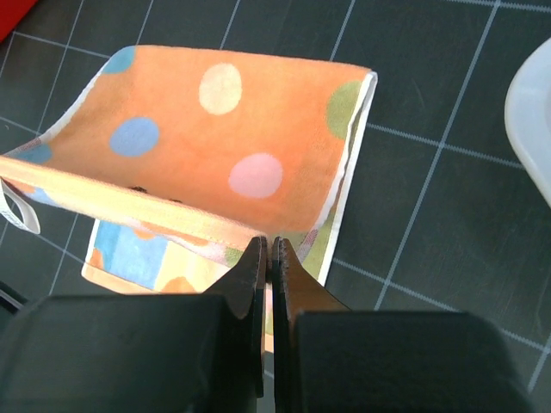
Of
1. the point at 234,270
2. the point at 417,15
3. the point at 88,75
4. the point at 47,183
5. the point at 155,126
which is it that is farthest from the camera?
the point at 88,75

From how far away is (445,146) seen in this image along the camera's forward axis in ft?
0.801

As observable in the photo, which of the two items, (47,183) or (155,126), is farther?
(155,126)

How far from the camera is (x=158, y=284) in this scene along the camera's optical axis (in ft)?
1.041

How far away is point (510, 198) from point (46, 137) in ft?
1.192

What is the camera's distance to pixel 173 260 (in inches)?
12.34

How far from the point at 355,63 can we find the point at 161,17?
0.701 ft

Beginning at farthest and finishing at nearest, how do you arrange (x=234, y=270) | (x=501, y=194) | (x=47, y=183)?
(x=501, y=194), (x=47, y=183), (x=234, y=270)

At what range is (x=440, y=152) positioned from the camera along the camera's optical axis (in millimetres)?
245

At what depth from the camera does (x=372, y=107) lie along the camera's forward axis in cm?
26.5

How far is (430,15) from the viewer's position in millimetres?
256

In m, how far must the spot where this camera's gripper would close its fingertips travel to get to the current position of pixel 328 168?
0.127

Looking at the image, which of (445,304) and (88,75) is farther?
(88,75)

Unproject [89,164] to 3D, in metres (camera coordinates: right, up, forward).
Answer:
(-0.154, 0.034, 0.276)

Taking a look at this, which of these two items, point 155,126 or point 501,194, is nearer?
point 501,194

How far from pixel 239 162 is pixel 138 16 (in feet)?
0.718

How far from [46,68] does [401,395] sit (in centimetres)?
50.5

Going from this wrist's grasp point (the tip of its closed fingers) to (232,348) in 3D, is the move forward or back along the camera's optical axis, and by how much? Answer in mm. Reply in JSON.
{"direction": "back", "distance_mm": 100}

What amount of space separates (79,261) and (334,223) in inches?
10.88

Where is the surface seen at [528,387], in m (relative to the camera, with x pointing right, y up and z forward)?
(0.162, -0.117, 0.216)

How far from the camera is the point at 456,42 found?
248 millimetres

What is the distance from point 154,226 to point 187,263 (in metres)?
0.144

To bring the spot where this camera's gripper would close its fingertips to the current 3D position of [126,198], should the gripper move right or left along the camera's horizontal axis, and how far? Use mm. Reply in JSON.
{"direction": "left", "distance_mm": 74}

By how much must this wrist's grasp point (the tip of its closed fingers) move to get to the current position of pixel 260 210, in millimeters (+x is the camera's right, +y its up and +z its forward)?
(-10, 15, 109)

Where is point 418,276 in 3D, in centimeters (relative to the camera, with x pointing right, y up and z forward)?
(10.3, -5.1, 24.3)

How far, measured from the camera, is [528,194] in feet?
0.736

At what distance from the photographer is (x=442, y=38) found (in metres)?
0.251
